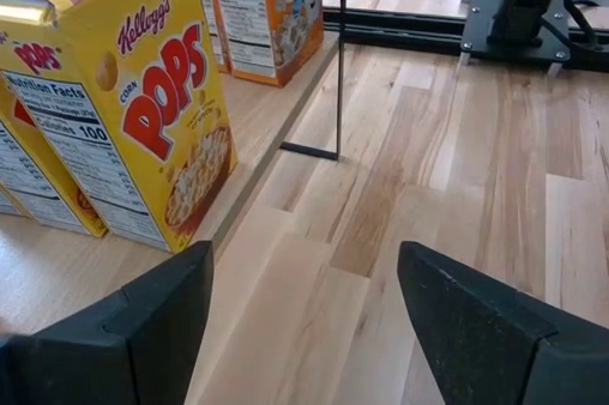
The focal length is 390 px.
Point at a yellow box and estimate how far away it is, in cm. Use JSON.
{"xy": [103, 61], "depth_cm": 12.3}
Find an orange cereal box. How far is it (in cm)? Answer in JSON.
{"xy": [269, 1], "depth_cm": 22.9}
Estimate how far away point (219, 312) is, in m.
0.329
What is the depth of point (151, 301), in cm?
6.9
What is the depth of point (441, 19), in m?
0.573
